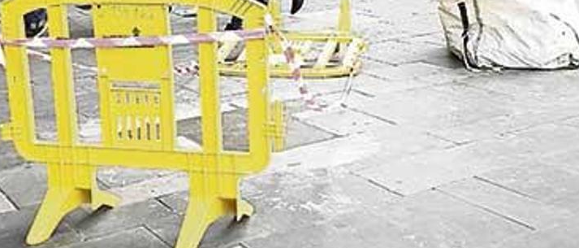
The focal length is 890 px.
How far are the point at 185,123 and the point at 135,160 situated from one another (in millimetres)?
1688

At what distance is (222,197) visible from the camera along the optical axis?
382 centimetres

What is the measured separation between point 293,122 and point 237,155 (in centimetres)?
176

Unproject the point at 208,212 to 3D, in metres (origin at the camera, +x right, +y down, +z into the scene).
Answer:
(-0.34, 0.37, 3.78)

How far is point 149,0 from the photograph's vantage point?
3.65m

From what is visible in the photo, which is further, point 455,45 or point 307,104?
point 455,45

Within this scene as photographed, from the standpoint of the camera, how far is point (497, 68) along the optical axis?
6675mm

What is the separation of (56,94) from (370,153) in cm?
178

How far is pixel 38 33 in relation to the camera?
25.9 feet

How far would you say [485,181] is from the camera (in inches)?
173

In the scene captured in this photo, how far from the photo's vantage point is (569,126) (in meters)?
5.25

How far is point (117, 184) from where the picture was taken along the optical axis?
4498mm

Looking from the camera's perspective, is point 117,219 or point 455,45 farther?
point 455,45

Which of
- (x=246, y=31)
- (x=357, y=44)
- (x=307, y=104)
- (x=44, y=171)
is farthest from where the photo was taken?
(x=357, y=44)

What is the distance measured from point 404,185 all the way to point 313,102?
142 centimetres

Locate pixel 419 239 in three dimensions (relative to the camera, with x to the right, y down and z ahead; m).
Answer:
(0.54, 0.48, 3.74)

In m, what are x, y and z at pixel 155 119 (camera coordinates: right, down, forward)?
(-0.57, -0.02, 3.86)

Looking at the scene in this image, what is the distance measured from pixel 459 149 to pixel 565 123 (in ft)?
2.78

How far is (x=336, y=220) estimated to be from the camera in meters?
3.96

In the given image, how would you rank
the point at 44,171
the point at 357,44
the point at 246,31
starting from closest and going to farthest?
the point at 246,31 → the point at 44,171 → the point at 357,44

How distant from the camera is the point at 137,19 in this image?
373 centimetres

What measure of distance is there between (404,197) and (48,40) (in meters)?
1.75

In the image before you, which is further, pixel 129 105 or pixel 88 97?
pixel 88 97
